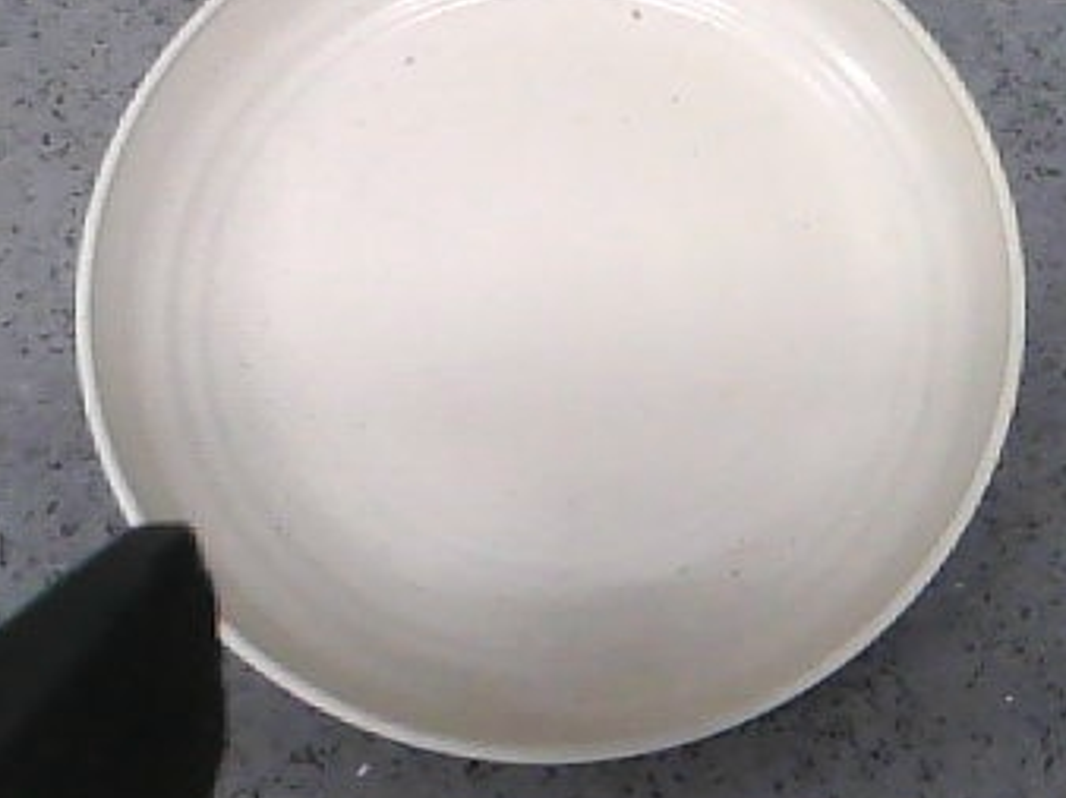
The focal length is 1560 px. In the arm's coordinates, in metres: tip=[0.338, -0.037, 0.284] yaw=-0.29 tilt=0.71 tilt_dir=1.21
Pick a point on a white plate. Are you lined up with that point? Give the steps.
White plate: at (550, 269)
Where the gripper would land, going straight down: (623, 695)
Offset right in the image ≈ -0.018 m
Offset up in the image ≈ 0.092 m
Image right, in the arm's axes = (cos(yaw), sin(yaw)) = (cos(-0.29), sin(-0.29)) = (0.958, -0.286)
Image up, in the arm's axes = (-sin(yaw), cos(yaw)) = (0.286, 0.958)
Move = offset right × image right + offset up × image up = -0.018 × (0.958, -0.286) + 0.092 × (0.286, 0.958) = (0.009, 0.093) m
New position = tip + move = (0.338, -0.037) + (0.009, 0.093) = (0.347, 0.056) m
Length of the move = √(0.009² + 0.093²) = 0.093 m
Lined up (within 0.02 m)? 0.093 ≥ 0.02, so no
